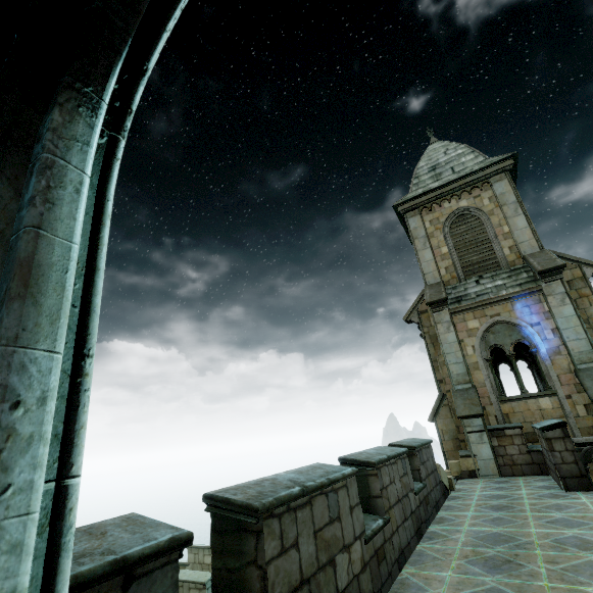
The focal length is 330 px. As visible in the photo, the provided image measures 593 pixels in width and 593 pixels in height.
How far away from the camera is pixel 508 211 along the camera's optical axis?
1526 cm

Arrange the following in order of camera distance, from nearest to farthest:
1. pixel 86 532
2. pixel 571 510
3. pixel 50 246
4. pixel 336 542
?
pixel 50 246 → pixel 86 532 → pixel 336 542 → pixel 571 510

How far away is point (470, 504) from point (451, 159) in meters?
16.8

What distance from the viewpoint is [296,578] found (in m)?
2.94

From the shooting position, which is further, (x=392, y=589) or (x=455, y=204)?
(x=455, y=204)

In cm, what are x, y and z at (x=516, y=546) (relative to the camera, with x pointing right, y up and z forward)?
(376, -427, 544)

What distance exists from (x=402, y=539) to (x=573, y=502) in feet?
16.8

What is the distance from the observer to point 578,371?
11.7 metres

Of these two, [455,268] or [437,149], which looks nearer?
[455,268]

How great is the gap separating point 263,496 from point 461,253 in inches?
620

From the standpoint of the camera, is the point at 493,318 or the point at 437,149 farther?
the point at 437,149

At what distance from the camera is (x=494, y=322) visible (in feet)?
44.3

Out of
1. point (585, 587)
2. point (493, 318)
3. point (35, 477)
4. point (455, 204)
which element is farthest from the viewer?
point (455, 204)

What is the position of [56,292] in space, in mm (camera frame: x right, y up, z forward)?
(-700, 10, 950)

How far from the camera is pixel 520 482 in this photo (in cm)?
1039

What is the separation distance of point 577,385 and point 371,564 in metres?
11.7

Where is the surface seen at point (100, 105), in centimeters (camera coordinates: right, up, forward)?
(-74, 72, 126)

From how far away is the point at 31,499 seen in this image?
2.46ft

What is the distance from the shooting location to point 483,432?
12.2 metres

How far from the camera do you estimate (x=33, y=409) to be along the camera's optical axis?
0.81 meters

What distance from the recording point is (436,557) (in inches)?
212

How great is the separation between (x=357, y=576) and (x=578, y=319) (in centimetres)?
1302

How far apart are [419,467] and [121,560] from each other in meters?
7.80
